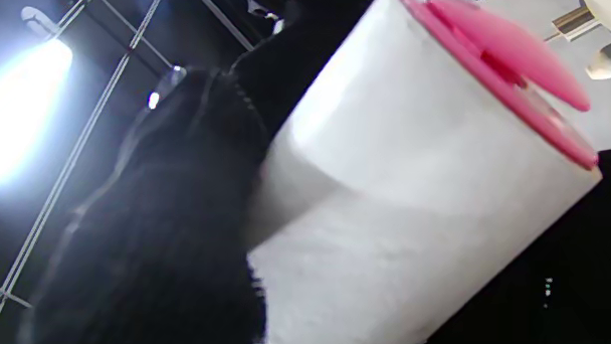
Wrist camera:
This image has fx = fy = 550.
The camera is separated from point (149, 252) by 71 mm.
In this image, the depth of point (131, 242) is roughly 71 mm.
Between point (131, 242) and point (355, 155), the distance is 33 mm.
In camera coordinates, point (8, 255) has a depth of 3026 mm.
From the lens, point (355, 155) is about 83 mm away.
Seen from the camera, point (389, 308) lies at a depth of 89 mm.
